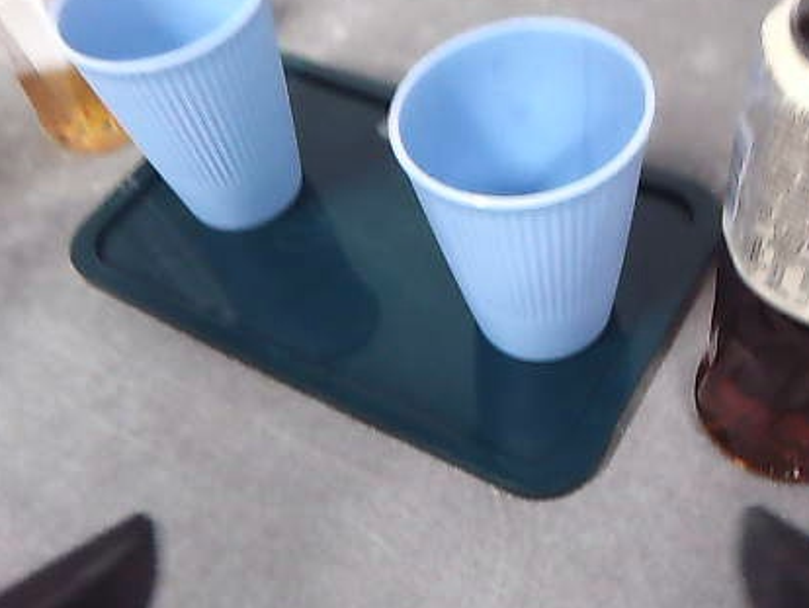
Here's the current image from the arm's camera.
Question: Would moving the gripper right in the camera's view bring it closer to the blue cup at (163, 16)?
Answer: no

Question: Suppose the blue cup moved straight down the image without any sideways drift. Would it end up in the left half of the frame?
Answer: yes

